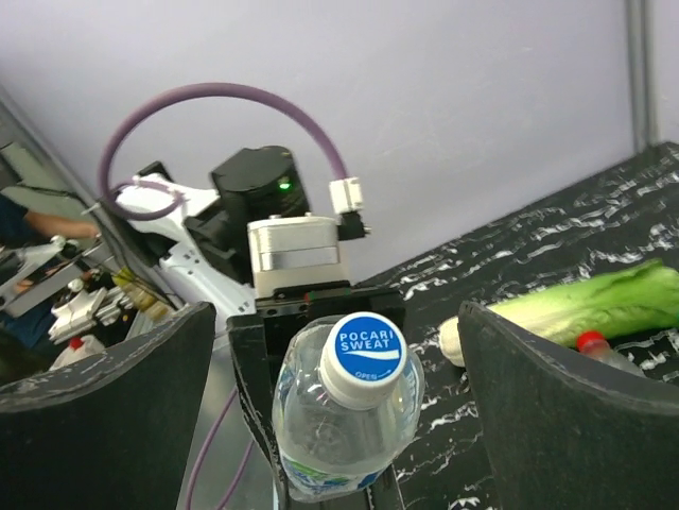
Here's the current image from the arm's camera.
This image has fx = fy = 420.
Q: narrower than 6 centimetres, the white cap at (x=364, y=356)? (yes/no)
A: Yes
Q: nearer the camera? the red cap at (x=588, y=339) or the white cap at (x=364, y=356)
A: The white cap
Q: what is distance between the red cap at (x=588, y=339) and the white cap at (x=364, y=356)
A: 0.462 metres
